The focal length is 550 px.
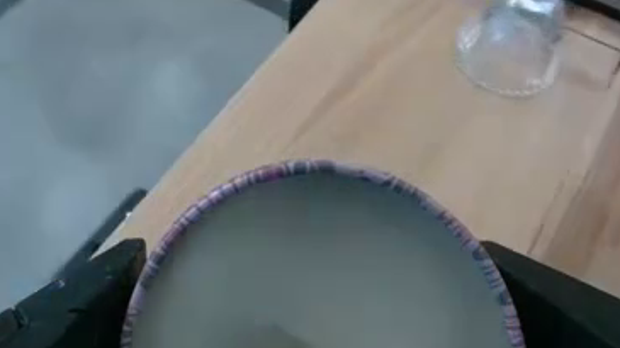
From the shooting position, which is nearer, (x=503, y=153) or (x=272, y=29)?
(x=503, y=153)

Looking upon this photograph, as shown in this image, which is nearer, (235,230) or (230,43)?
(235,230)

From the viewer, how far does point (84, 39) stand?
1640 mm

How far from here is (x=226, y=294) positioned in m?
0.083

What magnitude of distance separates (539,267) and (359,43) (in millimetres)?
502

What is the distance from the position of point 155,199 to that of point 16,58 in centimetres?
139.4

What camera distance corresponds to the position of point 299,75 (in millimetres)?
549

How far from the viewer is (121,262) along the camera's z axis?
0.301 ft

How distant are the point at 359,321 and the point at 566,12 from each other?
62.5 centimetres

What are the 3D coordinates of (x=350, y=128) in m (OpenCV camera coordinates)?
(0.037, -0.043, 0.523)

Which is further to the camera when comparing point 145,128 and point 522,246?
point 145,128

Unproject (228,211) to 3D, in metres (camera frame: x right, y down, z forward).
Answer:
(-0.012, 0.006, 0.082)

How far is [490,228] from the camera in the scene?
1.578 ft

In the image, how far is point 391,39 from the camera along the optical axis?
0.581 meters

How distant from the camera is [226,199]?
8.2cm

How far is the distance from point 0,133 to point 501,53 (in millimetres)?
1363

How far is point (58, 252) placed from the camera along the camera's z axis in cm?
128.8
